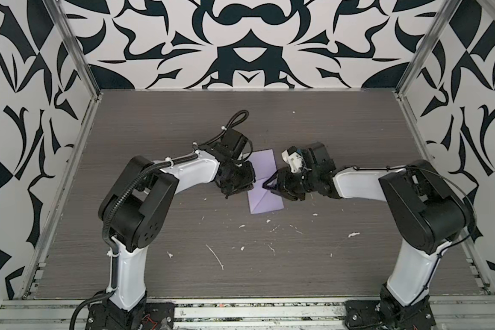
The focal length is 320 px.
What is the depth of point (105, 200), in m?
0.535
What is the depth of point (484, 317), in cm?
77.4
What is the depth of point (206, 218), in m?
0.922
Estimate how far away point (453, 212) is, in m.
0.516
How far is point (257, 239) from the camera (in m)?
0.882
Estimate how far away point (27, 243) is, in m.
0.886
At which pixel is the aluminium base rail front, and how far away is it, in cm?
(16, 321), 76.5 cm
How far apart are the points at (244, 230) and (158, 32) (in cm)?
69.7
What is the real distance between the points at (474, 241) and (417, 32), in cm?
67.1
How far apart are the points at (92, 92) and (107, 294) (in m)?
0.825
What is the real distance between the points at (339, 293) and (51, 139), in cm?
93.3
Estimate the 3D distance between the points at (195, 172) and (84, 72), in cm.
77.4
